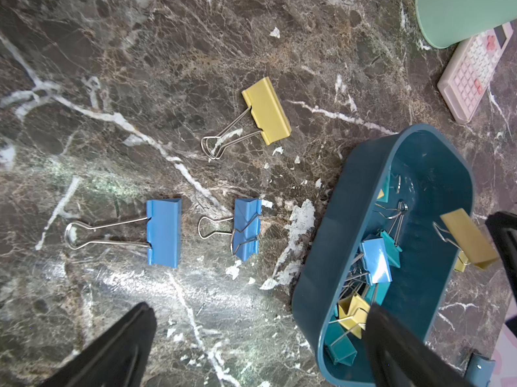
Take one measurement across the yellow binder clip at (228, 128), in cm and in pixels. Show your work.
Actual size ≈ 7.5 cm
Endpoints: (200, 141), (280, 105)
Size in the image = √((280 − 200)² + (141 − 105)²) = 88 px
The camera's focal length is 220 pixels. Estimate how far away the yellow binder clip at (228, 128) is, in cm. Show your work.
Distance from the camera = focal length × actual size ÷ size in the image = 220 × 7.5 ÷ 88 = 18.8 cm
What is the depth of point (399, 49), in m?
0.271
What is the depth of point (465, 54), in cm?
29.9
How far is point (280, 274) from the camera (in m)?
0.241
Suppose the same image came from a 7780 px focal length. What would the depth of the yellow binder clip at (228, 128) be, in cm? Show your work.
Distance from the camera = focal length × actual size ÷ size in the image = 7780 × 7.5 ÷ 88 = 663.1 cm
